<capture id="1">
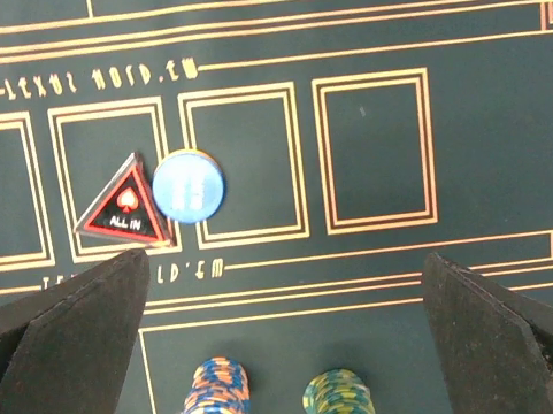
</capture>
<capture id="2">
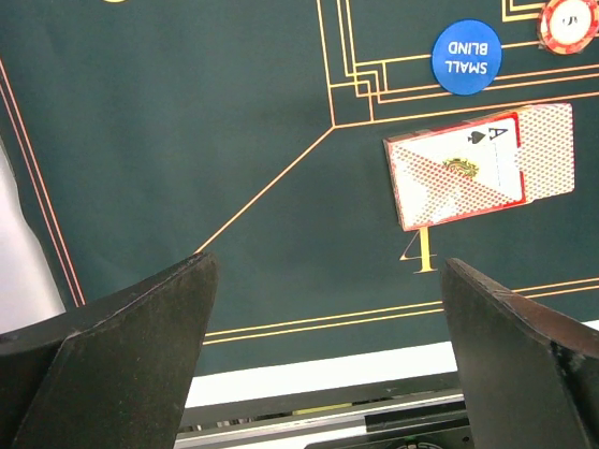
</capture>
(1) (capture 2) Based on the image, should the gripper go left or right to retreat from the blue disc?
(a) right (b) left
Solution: b
